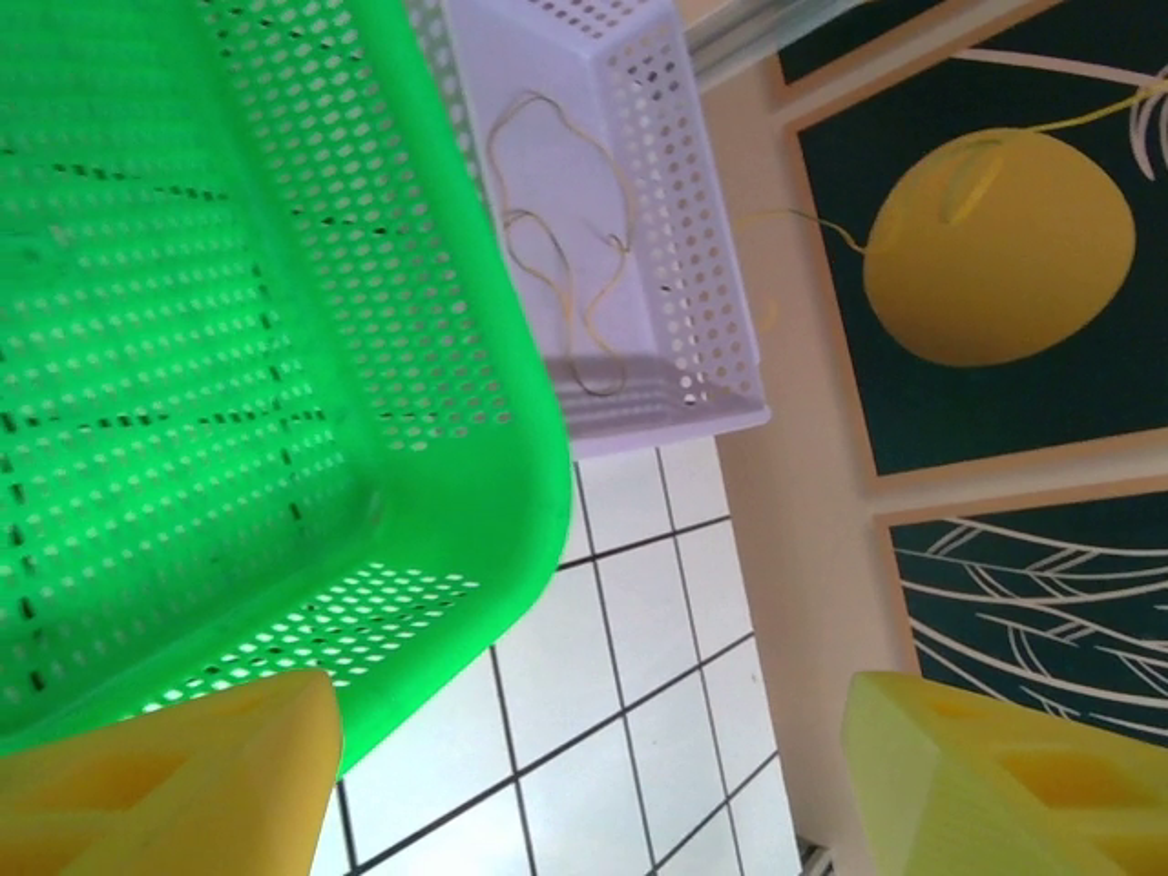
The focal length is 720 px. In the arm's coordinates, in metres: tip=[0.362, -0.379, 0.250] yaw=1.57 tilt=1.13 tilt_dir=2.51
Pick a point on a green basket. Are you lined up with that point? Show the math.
Green basket: pixel (285, 442)
Spot straight below the gripper: (24, 707)
Error right in the picture ≈ 0.071 m
Error up in the picture ≈ 0.110 m
Picture right, in the arm's axes = (cos(yaw), sin(yaw)) = (cos(1.57), sin(1.57)) = (0.001, 1.000)
Picture up, in the arm's axes = (-sin(yaw), cos(yaw)) = (-1.000, 0.001)
Move = error right · picture right + error up · picture up = 0.071 · (0.001, 1.000) + 0.110 · (-1.000, 0.001) = (-0.110, 0.071) m
Goal = tip + move = (0.362, -0.379) + (-0.110, 0.071) = (0.252, -0.308) m
Distance to move = √((-0.110)² + 0.071²) = 0.131 m
Lined up (within 0.02 m)? 0.131 ≥ 0.02, so no
